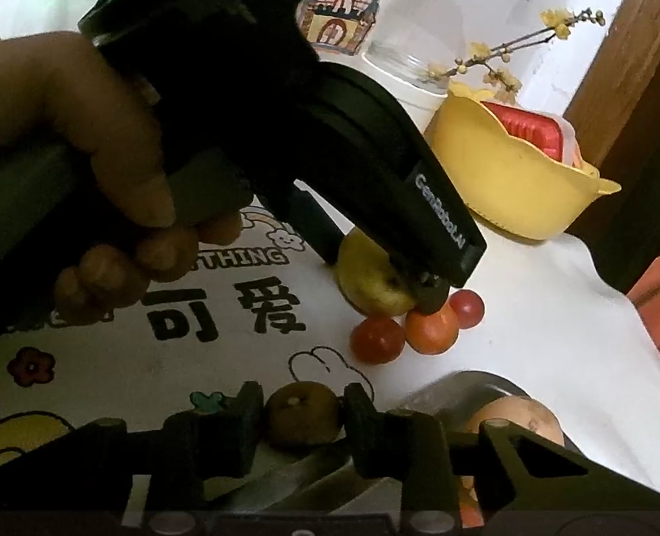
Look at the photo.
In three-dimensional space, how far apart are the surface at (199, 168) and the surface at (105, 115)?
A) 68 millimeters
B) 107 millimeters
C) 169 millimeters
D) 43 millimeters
D
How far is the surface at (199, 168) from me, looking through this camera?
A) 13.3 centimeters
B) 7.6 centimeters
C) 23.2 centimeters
A
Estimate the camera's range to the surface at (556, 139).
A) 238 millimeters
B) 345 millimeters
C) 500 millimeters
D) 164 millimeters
B
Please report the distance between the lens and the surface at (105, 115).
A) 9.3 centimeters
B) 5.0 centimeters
A
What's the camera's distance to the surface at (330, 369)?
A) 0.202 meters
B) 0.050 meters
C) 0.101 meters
A
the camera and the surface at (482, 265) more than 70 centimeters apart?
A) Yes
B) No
B
